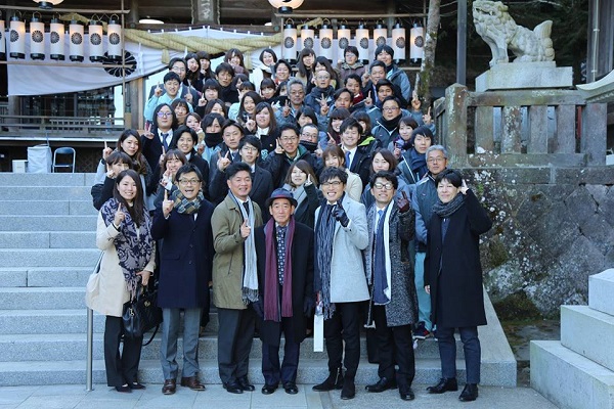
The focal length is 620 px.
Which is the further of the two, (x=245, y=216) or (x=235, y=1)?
(x=235, y=1)

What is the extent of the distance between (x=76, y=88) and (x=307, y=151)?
9.72 m

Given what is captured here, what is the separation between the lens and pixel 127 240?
575 centimetres

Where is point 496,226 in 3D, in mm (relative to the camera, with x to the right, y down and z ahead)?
(2342, 271, 7695)

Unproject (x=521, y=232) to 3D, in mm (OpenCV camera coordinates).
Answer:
(2649, 348, 7707)

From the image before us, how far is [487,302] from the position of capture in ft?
22.8

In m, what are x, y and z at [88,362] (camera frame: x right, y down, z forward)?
(-2.02, 1.47, 5.78)

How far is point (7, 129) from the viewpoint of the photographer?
14273 mm

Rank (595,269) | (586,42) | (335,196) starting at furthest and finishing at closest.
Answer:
1. (586,42)
2. (595,269)
3. (335,196)

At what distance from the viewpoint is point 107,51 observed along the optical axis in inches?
551

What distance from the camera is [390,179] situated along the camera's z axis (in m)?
5.78

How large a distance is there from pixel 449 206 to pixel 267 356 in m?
2.19

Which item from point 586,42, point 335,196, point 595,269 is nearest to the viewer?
point 335,196

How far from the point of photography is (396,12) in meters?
14.8

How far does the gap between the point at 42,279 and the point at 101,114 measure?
8.73 meters

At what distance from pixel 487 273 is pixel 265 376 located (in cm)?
327

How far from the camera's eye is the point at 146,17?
15305 millimetres

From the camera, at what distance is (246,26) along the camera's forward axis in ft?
48.6

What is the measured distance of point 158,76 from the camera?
14.8 metres

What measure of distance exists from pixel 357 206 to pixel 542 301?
11.1ft

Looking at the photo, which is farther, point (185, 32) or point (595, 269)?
point (185, 32)

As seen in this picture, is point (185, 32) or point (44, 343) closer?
point (44, 343)

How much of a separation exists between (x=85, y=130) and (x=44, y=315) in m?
8.50
